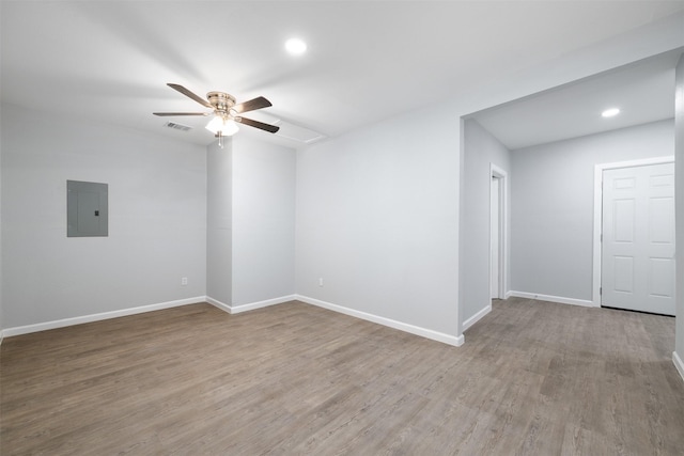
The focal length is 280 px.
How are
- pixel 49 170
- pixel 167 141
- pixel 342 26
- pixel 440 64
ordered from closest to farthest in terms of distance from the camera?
pixel 342 26 → pixel 440 64 → pixel 49 170 → pixel 167 141

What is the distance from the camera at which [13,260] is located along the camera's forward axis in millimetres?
3354

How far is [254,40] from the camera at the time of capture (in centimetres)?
219

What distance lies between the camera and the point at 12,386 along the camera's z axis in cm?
227

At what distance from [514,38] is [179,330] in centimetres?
456

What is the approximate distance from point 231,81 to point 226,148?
1.83 m

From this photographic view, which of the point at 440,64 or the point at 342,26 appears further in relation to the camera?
the point at 440,64

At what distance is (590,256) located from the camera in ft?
14.8

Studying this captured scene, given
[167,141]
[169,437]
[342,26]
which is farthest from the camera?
[167,141]

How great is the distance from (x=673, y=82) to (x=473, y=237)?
7.89ft

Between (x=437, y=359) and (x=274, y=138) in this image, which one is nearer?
(x=437, y=359)

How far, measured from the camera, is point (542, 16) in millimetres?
1938

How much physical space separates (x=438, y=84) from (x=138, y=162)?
4.31 m

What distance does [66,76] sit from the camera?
269 cm

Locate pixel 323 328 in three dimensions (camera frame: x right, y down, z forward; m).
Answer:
(-0.24, 1.30, 3.63)

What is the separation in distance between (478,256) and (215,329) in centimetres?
359

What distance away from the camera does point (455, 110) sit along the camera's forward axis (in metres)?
3.08

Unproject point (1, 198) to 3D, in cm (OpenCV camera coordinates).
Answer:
(-398, -35, 329)

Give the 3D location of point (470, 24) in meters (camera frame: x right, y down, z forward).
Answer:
(0.92, -1.45, 2.01)

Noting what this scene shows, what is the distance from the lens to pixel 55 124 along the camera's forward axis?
362 centimetres

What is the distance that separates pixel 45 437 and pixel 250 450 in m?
1.29

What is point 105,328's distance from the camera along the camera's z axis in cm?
360

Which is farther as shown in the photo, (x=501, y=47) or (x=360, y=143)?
(x=360, y=143)
